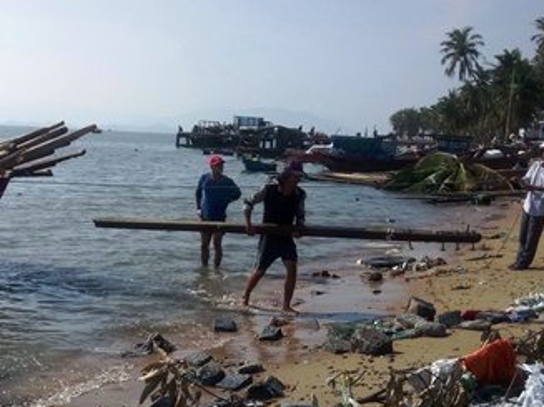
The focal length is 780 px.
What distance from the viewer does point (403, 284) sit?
39.3 feet

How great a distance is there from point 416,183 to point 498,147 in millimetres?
8341

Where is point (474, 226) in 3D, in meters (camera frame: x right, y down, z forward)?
(5.17, 0.59, 20.49)

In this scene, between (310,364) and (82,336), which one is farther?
(82,336)

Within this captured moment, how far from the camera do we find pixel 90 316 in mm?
9588

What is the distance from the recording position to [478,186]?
2982cm

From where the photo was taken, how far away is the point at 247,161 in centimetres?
4629

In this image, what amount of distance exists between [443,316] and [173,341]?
2827mm

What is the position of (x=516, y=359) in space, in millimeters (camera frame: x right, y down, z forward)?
(1651, 1059, 5482)

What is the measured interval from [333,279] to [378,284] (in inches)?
33.8

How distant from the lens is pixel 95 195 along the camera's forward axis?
103ft

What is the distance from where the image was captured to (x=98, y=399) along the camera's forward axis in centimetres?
639

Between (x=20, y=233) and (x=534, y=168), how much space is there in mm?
12010

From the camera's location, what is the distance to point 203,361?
7.03 metres

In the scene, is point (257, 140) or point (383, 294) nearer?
point (383, 294)

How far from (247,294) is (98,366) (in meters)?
2.55

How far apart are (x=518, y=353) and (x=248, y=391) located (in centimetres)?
199

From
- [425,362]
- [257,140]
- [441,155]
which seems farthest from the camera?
[257,140]

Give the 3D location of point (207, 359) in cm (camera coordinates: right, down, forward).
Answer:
(-59, 142, 710)

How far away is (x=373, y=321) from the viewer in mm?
8411

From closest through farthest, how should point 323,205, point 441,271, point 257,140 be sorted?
1. point 441,271
2. point 323,205
3. point 257,140

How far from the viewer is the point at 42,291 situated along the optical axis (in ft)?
36.6
